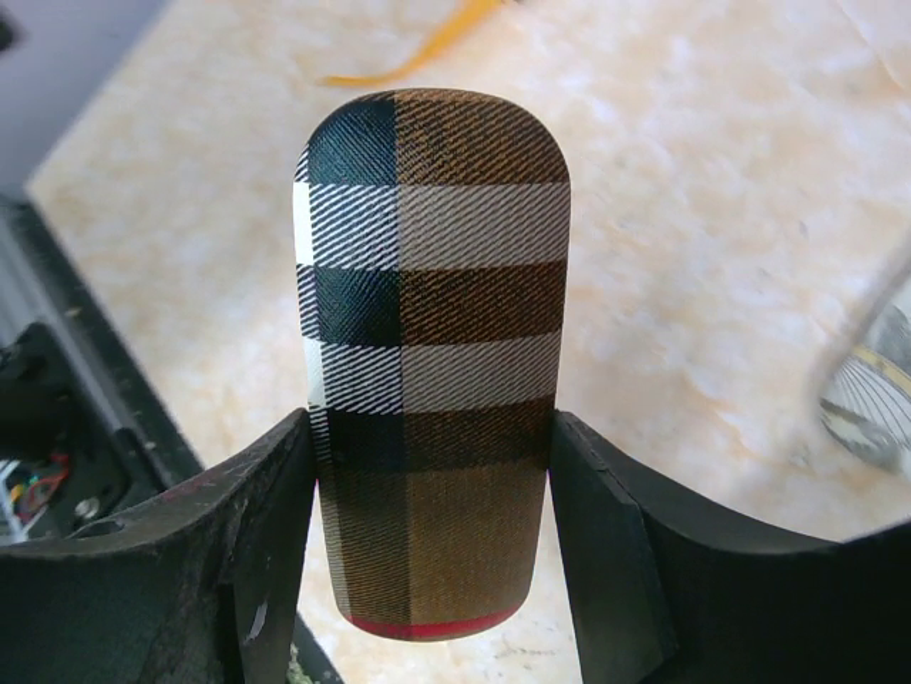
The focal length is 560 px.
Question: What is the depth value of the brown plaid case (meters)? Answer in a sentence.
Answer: That's 0.109 m.

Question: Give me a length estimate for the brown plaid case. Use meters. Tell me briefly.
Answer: Approximately 0.130 m.

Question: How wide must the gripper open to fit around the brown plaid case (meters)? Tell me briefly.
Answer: Around 0.057 m, I'd say.

